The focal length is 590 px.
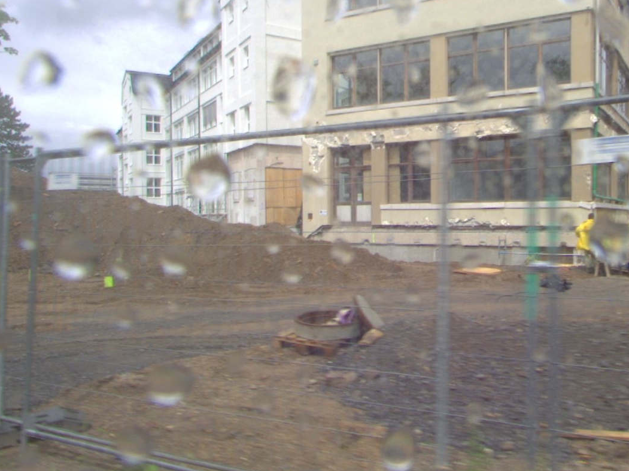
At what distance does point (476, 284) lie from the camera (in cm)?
1407

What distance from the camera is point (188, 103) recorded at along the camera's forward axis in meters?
70.0

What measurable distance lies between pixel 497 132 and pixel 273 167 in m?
20.1

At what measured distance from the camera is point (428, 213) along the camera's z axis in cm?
2428

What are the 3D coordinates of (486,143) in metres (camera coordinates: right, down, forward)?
(7.11, -3.68, 23.50)

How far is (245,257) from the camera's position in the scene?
15818mm

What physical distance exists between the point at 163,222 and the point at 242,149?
24.2 m

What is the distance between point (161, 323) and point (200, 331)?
1064 millimetres

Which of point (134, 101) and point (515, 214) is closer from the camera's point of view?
point (515, 214)

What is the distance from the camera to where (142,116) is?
79.7 meters

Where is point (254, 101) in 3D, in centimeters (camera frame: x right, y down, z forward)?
(-386, -848, 3953)

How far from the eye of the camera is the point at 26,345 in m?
8.09

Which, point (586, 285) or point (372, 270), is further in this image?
point (372, 270)

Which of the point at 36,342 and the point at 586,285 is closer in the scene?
the point at 36,342

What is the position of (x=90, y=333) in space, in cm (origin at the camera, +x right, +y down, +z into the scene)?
(-316, 135, 900)

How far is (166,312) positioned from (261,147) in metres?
29.6

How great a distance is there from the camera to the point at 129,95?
83.3 meters

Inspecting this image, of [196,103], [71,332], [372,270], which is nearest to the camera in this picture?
[71,332]

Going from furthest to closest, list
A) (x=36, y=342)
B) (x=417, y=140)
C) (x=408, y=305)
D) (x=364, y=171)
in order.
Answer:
1. (x=364, y=171)
2. (x=417, y=140)
3. (x=408, y=305)
4. (x=36, y=342)

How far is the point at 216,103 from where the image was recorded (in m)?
60.9

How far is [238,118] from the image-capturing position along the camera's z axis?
4262cm

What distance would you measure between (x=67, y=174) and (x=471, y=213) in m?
20.6

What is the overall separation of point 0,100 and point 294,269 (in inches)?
2854
